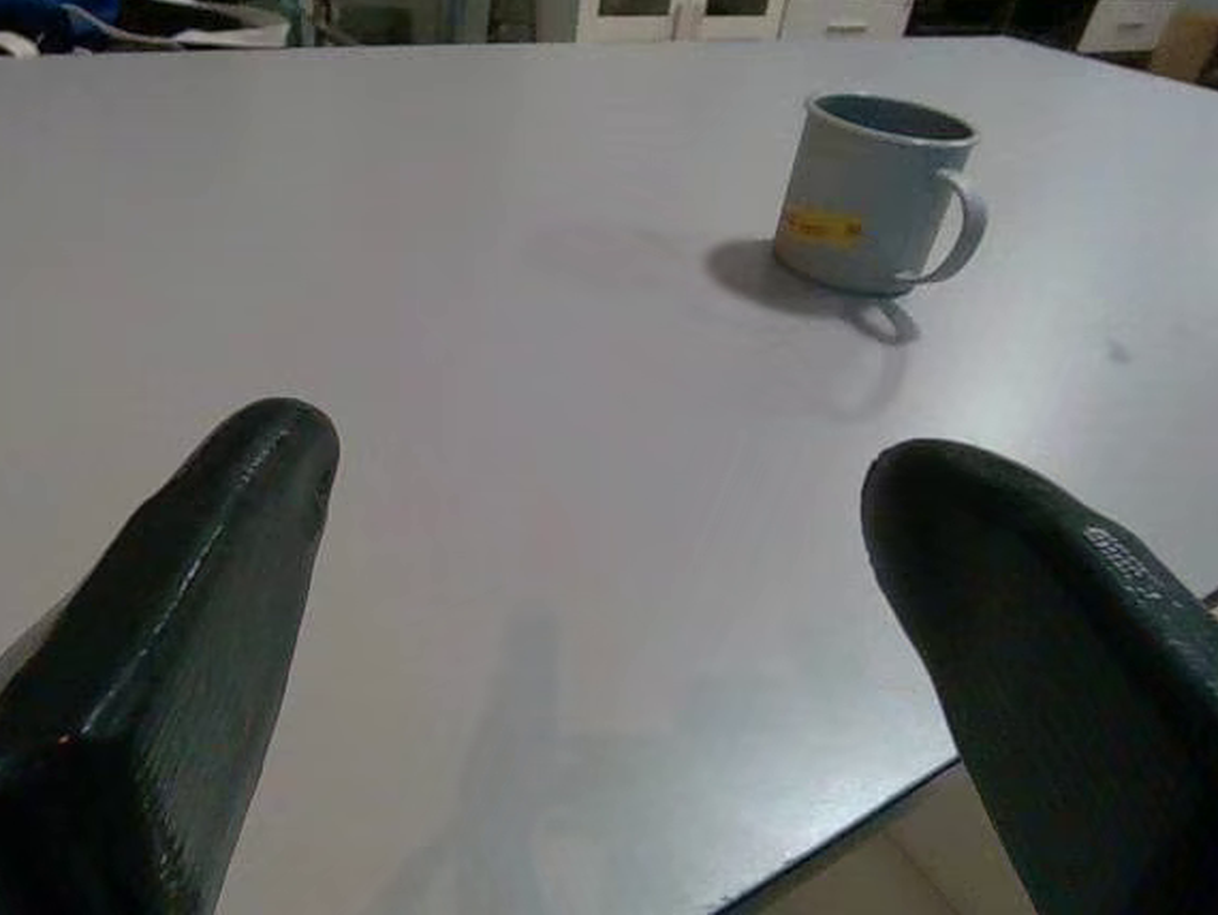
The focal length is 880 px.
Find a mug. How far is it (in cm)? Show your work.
Pixel: (875, 195)
Edges: (790, 175), (983, 223)
Size in pixels = √((983 - 790)² + (223 - 175)²) = 199 px
Real size ≈ 9.4 cm
Depth = focal length × real size / size in pixels = 880 × 9.4 / 199 = 41.6 cm
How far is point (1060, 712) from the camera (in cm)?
7.1
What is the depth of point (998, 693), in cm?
8.0
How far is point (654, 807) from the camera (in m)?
0.196
